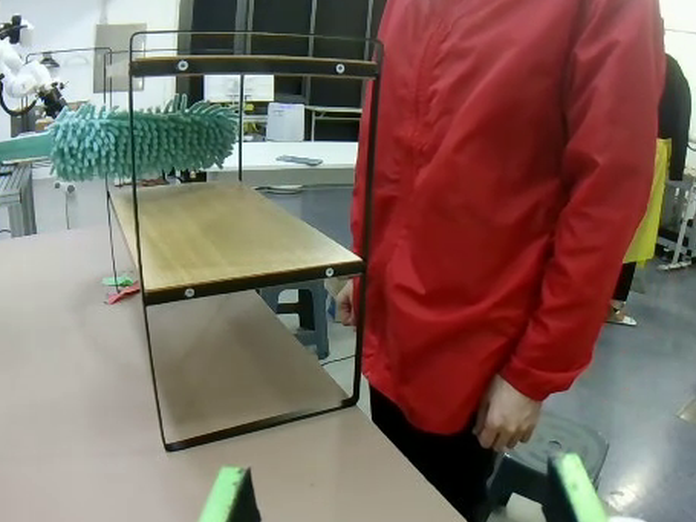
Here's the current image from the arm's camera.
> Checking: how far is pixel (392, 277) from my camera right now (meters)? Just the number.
0.70
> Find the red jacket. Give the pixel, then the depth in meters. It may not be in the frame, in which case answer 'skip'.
(516, 166), 0.59m
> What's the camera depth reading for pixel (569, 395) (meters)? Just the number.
2.11
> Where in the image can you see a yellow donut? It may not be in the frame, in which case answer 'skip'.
skip
